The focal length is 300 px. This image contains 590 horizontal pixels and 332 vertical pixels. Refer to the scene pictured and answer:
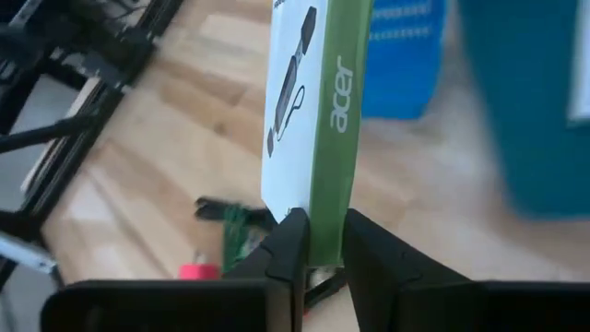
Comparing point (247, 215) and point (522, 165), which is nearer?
point (522, 165)

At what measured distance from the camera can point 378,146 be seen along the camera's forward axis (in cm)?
29.6

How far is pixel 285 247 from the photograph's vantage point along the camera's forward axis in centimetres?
7.3

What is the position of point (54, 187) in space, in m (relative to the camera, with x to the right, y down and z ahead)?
(-0.449, 0.035, 0.550)

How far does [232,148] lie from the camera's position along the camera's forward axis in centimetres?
38.9

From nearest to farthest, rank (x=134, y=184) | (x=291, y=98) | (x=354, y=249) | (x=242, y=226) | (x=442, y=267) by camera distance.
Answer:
(x=442, y=267), (x=354, y=249), (x=291, y=98), (x=242, y=226), (x=134, y=184)

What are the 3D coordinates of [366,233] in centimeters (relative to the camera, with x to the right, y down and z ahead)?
(1.9, 1.8, 8.2)

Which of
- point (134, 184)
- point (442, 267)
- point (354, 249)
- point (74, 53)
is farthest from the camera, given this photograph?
point (74, 53)

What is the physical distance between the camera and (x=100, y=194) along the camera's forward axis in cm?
50.0

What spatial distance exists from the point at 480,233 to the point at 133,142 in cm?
50.9

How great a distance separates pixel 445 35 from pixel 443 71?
0.042 m

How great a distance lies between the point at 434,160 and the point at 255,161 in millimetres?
198

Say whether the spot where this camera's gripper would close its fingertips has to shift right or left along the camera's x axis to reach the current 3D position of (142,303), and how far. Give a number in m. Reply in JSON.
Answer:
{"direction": "left", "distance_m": 0.029}

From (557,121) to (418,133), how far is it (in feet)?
0.335

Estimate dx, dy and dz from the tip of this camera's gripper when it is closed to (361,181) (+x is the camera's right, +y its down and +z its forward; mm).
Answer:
(54, -6, 183)

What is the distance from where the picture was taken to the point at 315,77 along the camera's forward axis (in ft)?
0.308

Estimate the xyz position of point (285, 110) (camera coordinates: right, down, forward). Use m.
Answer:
(-0.004, -0.024, 0.125)

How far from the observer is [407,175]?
27.3 cm

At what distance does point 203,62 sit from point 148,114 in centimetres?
13.2

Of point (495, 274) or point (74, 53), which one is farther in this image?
point (74, 53)

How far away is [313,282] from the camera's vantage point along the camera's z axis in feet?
0.859

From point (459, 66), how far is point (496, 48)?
1.27 inches

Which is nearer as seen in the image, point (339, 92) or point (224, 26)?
point (339, 92)

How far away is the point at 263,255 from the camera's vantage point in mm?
68

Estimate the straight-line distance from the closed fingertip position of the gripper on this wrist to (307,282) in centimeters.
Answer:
17.6

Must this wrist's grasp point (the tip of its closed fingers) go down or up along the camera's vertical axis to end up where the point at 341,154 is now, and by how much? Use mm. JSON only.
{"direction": "up", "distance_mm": 23}

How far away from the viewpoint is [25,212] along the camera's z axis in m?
0.555
